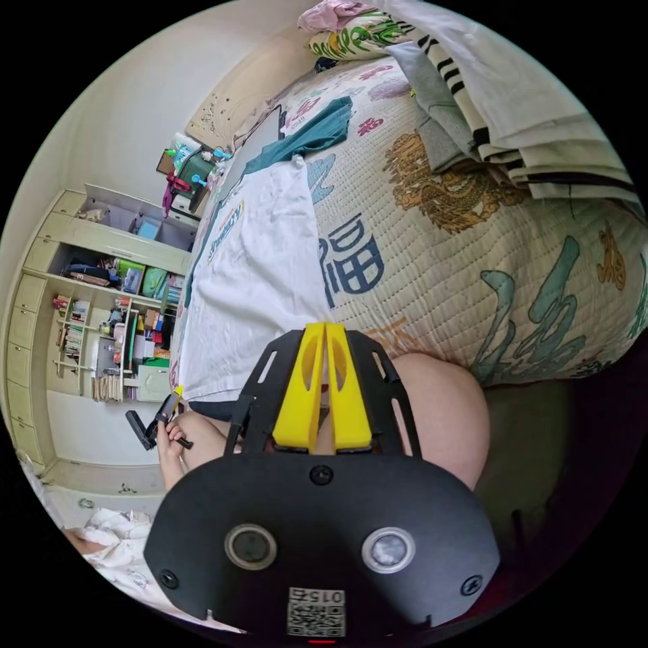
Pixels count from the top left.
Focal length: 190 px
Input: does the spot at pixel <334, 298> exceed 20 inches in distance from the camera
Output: No.
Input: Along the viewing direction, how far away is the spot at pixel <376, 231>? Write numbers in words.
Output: Eight inches.
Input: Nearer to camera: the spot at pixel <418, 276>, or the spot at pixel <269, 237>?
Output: The spot at pixel <418, 276>.
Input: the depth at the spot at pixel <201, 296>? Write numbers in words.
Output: Twenty-two inches.
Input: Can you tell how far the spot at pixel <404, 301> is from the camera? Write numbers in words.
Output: Seven inches.
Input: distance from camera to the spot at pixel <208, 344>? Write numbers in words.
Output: Seventeen inches.
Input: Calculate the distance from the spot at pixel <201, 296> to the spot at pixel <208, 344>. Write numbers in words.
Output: Eight inches.
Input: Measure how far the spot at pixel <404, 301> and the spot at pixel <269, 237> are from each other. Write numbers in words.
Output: Ten inches.
